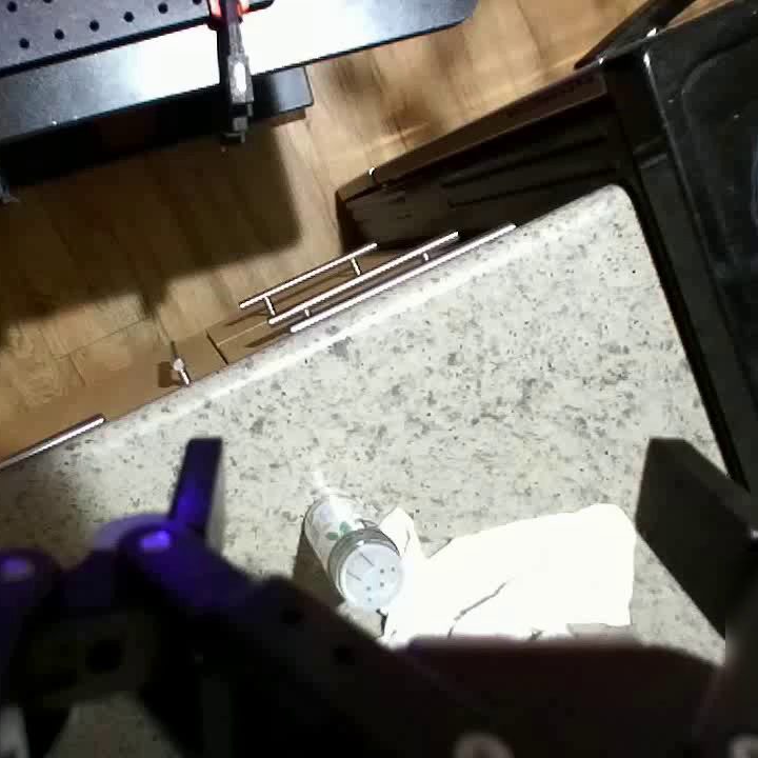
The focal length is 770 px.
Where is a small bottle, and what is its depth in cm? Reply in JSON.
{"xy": [356, 549], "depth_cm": 43.7}
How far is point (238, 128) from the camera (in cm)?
62.3
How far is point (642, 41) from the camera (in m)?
0.487
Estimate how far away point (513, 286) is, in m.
0.553
